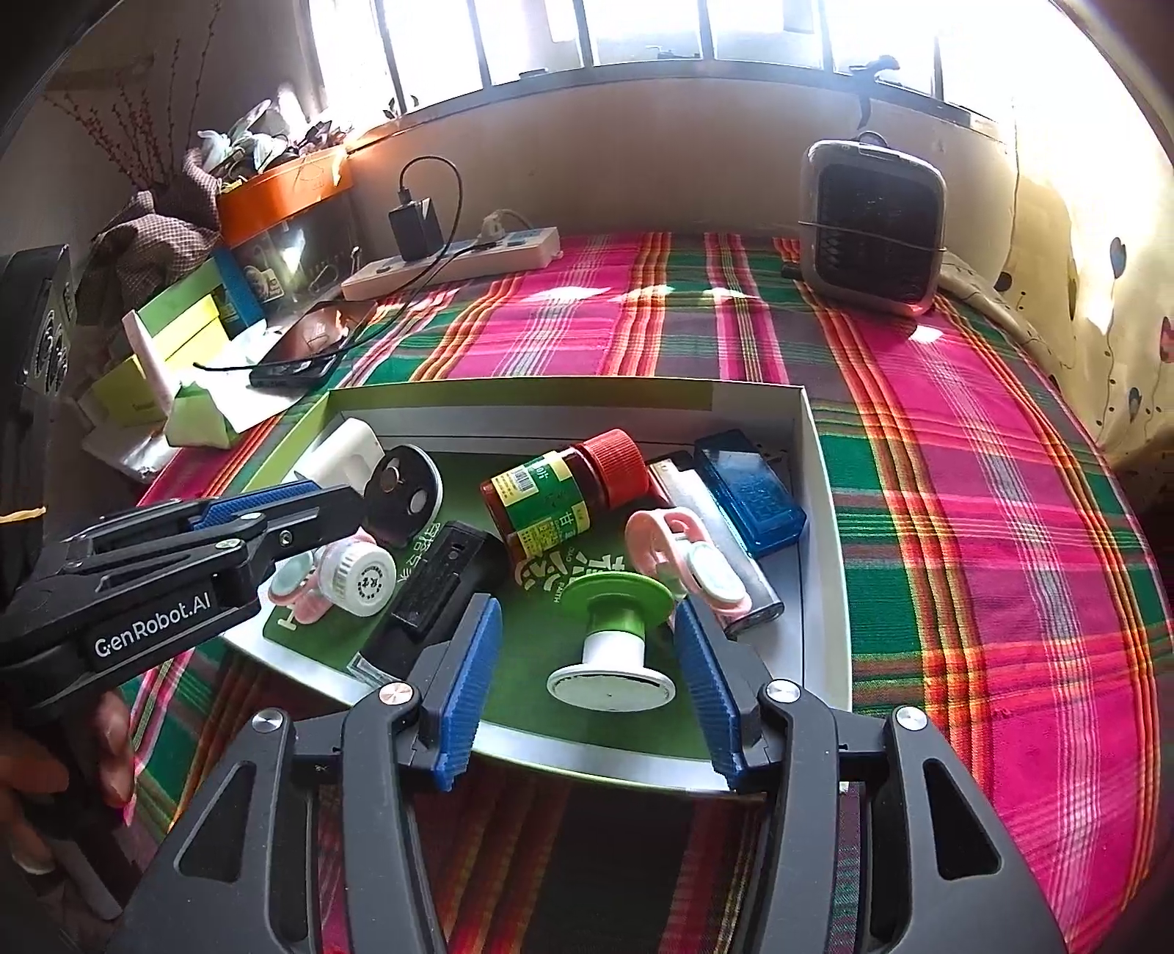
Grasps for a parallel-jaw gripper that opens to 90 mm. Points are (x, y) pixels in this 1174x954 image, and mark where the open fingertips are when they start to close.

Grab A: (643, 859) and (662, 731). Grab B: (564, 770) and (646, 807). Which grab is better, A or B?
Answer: A

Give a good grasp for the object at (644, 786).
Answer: [[594, 831], [613, 747]]

